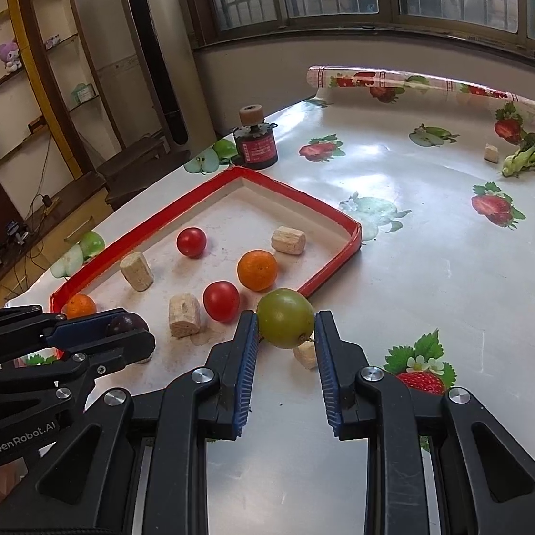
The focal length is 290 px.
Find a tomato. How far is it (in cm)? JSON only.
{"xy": [222, 295], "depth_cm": 23.3}
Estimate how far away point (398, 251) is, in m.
0.270
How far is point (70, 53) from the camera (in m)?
1.231
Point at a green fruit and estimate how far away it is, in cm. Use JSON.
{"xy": [285, 312], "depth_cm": 12.1}
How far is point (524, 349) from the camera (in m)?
0.170
